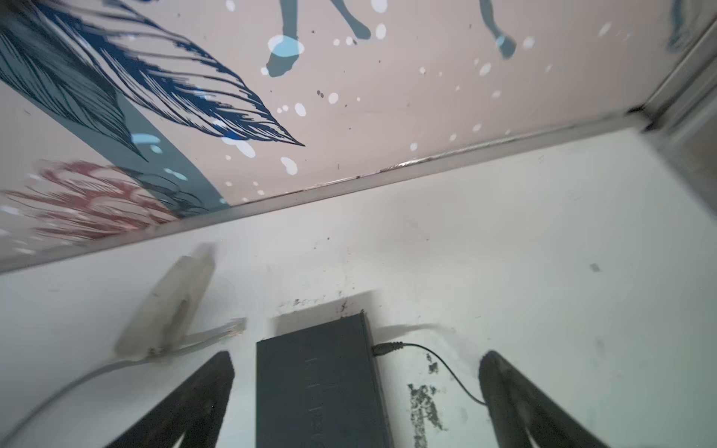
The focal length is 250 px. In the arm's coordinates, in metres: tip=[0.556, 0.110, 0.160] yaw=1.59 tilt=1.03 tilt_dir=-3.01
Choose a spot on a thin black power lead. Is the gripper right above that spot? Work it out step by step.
Thin black power lead: pixel (387, 347)
Where the gripper would land: (386, 376)
Gap right in the picture: about 0.003 m
Gap up in the picture: about 0.020 m
Picture right, in the arm's axes = (cos(yaw), sin(yaw)) = (cos(1.59), sin(1.59)) = (-0.019, 1.000)
Picture up, in the arm's axes = (-sin(yaw), cos(yaw)) = (-1.000, -0.019)
Move = gap right * picture right + gap up * picture up = 0.003 * (-0.019, 1.000) + 0.020 * (-1.000, -0.019) = (-0.020, 0.003) m
New position = tip + move = (0.556, 0.110) + (-0.020, 0.003) = (0.536, 0.113) m
Distance to move = sqrt((-0.020)^2 + 0.003^2) = 0.02022 m
Lined up (within 0.02 m)? 0.02022 >= 0.02, so no
